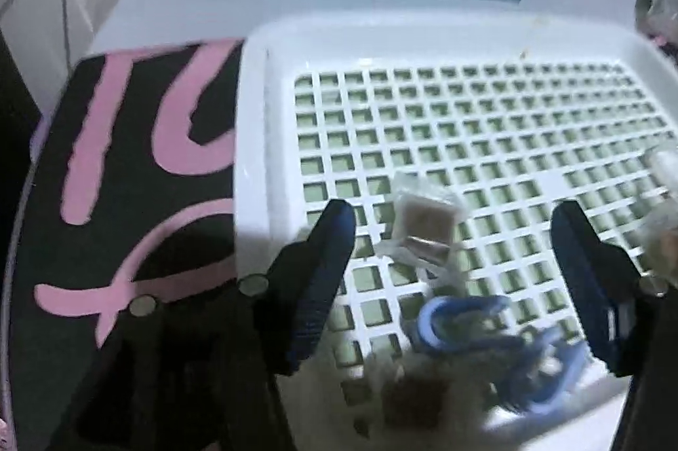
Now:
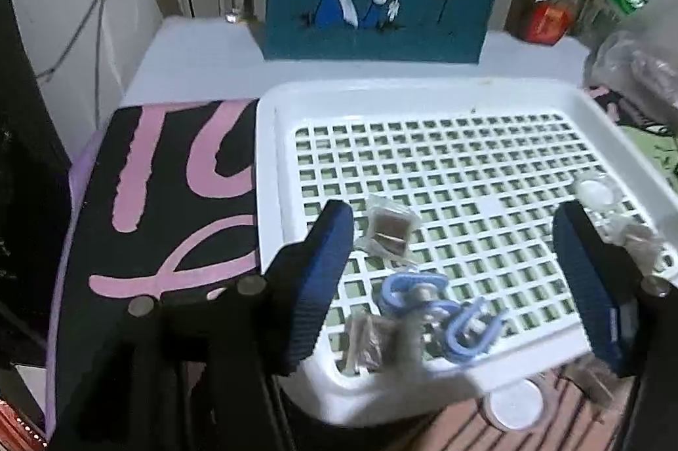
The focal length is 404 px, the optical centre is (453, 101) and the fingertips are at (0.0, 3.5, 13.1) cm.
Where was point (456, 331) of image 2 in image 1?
[521, 376]
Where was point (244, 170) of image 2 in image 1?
[224, 136]
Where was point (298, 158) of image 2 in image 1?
[296, 117]
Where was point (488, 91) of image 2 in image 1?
[539, 31]
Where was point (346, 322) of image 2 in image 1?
[365, 362]
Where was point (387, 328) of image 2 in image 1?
[424, 375]
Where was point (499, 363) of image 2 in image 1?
[581, 422]
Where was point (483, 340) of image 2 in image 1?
[558, 385]
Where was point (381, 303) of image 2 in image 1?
[415, 337]
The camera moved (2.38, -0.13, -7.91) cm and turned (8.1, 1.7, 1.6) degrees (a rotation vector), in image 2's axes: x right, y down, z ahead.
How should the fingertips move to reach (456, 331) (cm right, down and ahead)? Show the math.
Same point in image 1: (521, 376)
Lens distortion: too large to triangulate
Depth by eye ≈ 18.7 cm
Right of the camera ≈ 0.2 cm
Down from the camera ≈ 12.1 cm
From the fingertips = (right, down, depth) − fingertips = (0.2, 12.1, 18.7) − (0.0, 3.5, 13.1) = (0.2, 8.6, 5.6) cm
Between the fingers? no
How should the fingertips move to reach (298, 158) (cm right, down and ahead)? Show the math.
Same point in image 1: (296, 117)
Lens distortion: too large to triangulate
Depth by eye ≈ 28.5 cm
Right of the camera ≈ -11.7 cm
Down from the camera ≈ 4.2 cm
From the fingertips = (right, down, depth) − fingertips = (-11.7, 4.2, 28.5) − (0.0, 3.5, 13.1) = (-11.7, 0.7, 15.4) cm
Between the fingers? no
